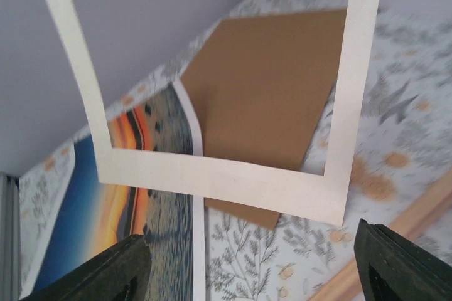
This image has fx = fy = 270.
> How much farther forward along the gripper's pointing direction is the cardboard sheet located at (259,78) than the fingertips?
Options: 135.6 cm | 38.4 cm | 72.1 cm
38.4 cm
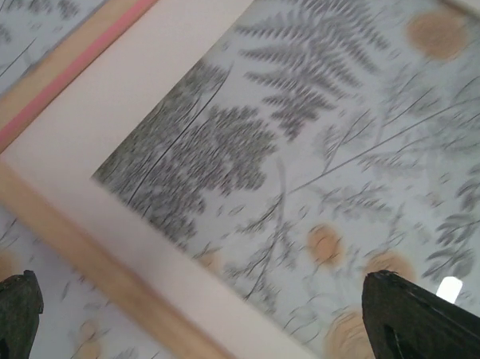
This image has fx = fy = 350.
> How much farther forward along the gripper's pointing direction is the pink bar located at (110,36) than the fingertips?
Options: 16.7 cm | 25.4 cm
16.7 cm
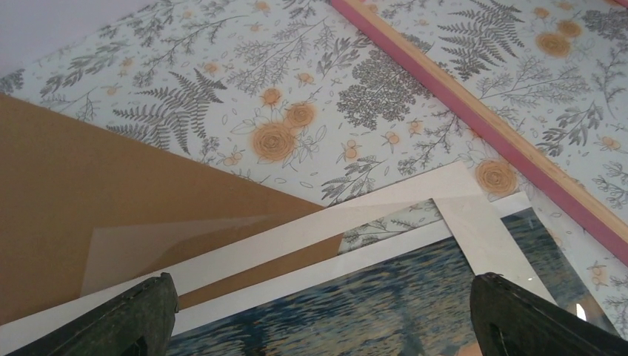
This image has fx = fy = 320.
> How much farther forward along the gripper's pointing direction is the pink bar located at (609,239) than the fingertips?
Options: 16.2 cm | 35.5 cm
16.2 cm
